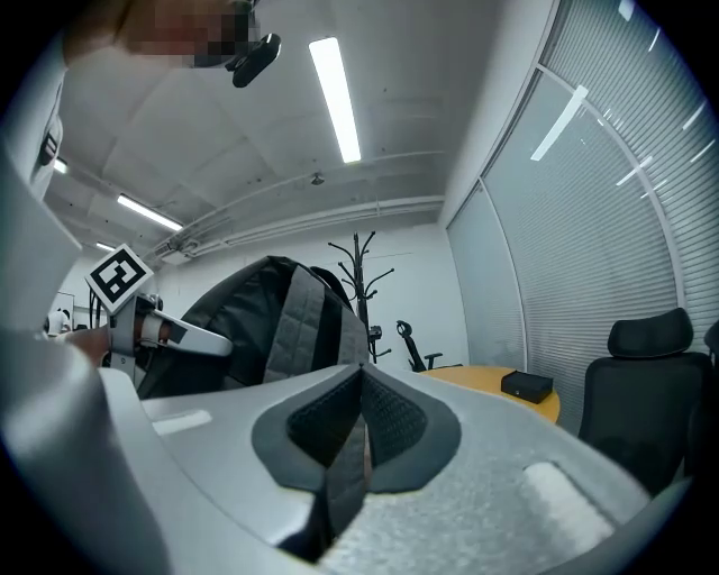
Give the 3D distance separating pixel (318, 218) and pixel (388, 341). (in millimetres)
roughly 2026mm

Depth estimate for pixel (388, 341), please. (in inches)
roughly 89.6in

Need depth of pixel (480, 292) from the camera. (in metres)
roughly 1.647m

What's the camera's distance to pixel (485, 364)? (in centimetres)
roughly 156.7cm

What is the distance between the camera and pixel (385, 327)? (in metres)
roughly 2.328m

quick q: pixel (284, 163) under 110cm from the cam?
no

